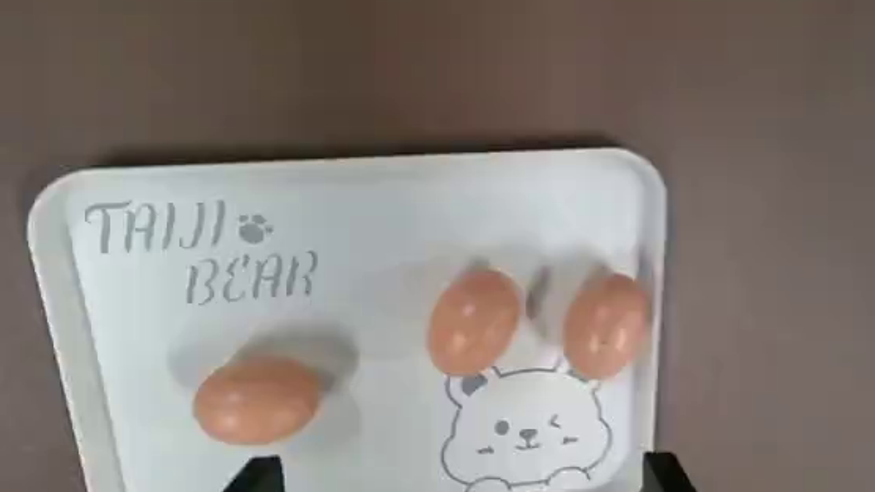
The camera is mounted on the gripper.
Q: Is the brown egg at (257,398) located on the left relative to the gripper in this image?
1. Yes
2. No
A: 1
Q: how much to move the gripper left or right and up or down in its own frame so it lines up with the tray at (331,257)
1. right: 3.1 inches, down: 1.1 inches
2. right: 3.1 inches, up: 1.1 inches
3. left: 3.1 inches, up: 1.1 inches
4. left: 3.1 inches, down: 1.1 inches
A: 3
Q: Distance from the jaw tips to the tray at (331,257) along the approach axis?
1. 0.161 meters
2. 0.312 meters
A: 1
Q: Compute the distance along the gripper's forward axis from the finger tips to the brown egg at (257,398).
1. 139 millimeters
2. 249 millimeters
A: 1
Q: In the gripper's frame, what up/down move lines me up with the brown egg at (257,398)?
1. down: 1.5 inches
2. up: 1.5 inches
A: 1
